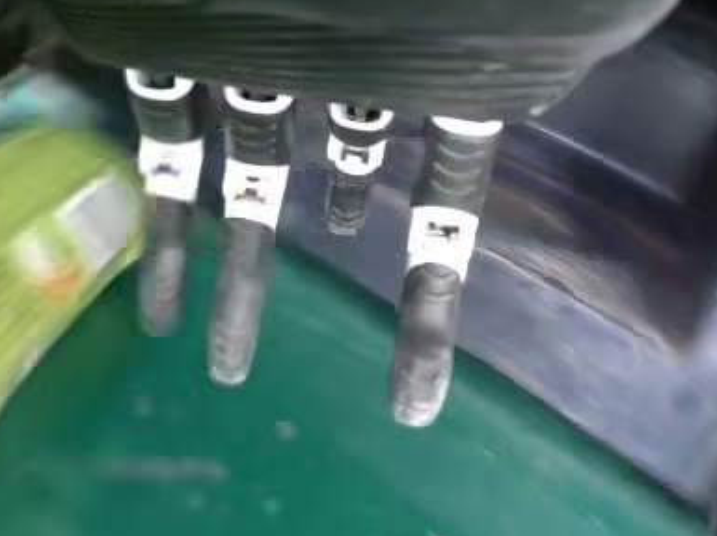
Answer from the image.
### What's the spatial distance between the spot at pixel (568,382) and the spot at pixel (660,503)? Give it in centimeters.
about 5.6 cm

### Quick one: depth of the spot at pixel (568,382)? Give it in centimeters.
about 24.1 cm

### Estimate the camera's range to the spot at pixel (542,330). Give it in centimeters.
about 24.5 cm

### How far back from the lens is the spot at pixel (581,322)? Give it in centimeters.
about 23.7 cm

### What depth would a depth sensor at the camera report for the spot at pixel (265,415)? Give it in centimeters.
about 19.8 cm

